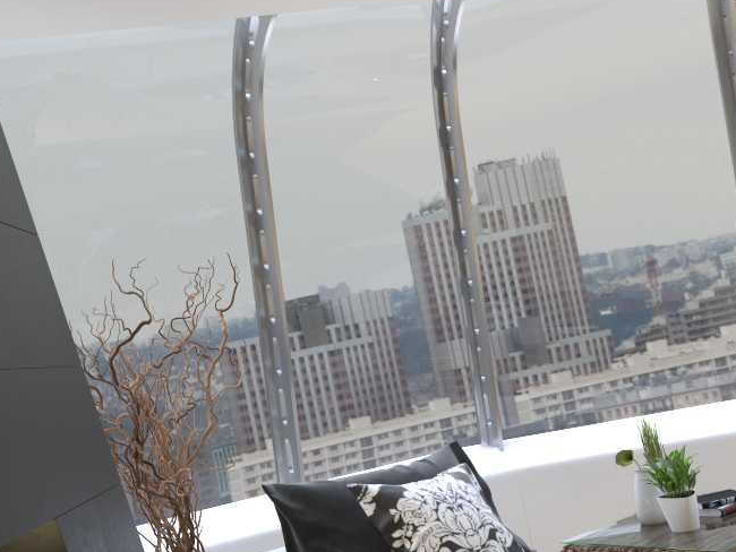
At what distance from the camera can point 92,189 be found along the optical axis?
201 inches

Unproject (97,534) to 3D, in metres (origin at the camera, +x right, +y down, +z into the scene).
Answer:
(-0.87, 0.83, 3.16)

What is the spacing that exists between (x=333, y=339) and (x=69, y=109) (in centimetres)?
190

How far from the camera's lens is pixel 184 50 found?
498cm

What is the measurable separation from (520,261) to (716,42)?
61.1 inches

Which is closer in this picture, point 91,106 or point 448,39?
point 91,106

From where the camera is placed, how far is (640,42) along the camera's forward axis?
550 cm

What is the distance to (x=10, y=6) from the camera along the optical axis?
11.7 ft

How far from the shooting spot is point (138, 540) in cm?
364

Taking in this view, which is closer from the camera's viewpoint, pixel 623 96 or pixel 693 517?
pixel 693 517

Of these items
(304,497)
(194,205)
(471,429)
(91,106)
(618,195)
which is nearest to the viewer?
(304,497)

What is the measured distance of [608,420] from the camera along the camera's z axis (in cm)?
606

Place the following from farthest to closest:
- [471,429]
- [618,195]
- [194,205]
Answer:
[471,429] > [618,195] > [194,205]

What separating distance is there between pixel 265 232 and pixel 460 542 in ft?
7.04

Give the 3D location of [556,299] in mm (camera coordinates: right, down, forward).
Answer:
(1101, 139, 5928)

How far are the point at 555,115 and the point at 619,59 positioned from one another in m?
0.44

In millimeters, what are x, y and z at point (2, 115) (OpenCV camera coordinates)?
(-1760, -771, 4827)

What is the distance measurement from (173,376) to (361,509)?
5.85 ft

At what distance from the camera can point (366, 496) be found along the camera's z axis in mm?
3896

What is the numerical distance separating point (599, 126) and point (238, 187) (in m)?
2.02

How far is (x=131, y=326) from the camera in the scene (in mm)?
5273

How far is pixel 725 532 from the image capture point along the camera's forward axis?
4130 millimetres

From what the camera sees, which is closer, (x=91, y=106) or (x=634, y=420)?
(x=91, y=106)
